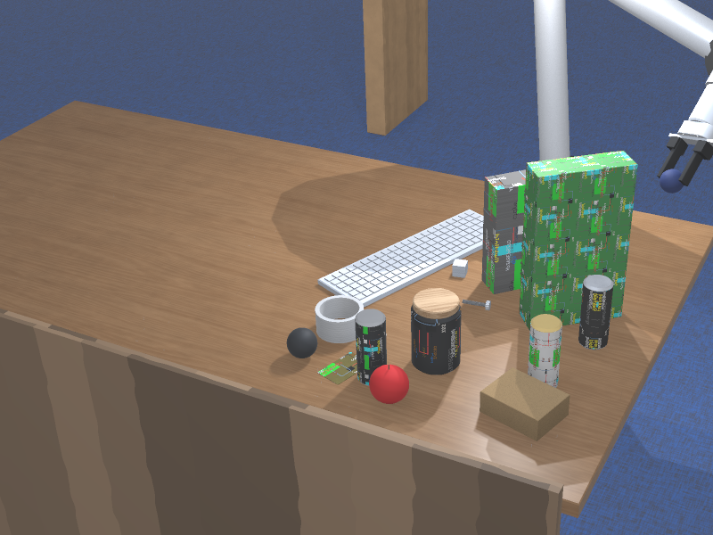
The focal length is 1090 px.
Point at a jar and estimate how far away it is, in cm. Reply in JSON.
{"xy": [436, 331], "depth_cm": 188.8}
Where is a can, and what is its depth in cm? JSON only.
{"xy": [370, 342], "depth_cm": 187.0}
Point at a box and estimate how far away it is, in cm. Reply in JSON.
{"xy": [524, 403], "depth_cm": 179.7}
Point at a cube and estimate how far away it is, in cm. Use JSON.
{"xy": [460, 268], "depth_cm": 221.2}
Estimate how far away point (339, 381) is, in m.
1.94
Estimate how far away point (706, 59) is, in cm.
197.4
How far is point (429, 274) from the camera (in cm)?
223.1
